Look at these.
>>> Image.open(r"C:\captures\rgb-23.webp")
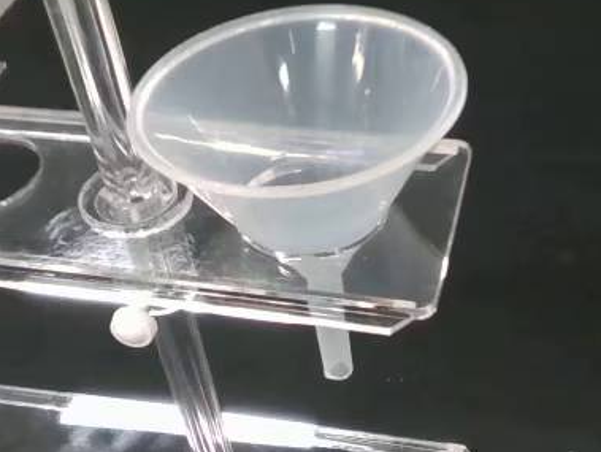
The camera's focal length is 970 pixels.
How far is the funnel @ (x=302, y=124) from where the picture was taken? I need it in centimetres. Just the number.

29.5

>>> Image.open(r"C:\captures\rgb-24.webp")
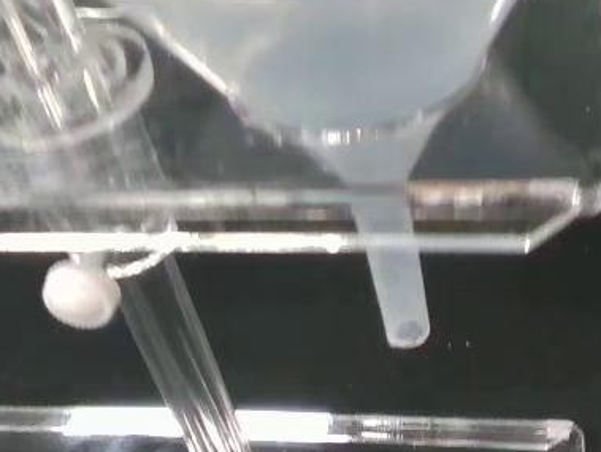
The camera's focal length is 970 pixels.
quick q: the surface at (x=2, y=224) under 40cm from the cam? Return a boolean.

True

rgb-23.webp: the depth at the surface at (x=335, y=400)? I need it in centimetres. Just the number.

45.6

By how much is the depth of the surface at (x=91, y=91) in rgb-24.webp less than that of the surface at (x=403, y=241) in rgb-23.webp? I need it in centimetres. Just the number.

9.6

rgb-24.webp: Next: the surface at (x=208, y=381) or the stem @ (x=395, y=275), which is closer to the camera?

stem @ (x=395, y=275)

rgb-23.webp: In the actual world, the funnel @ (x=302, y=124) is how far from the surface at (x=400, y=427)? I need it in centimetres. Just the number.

19.5

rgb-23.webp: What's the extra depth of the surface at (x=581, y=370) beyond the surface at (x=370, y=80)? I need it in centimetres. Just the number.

17.2

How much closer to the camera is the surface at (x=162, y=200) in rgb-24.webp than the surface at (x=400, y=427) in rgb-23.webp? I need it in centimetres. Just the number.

28.6

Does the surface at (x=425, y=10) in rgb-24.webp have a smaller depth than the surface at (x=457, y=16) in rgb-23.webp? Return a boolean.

True

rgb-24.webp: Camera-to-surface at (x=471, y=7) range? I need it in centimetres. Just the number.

13.4

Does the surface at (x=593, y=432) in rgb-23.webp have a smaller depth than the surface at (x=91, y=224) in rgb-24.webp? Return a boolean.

False

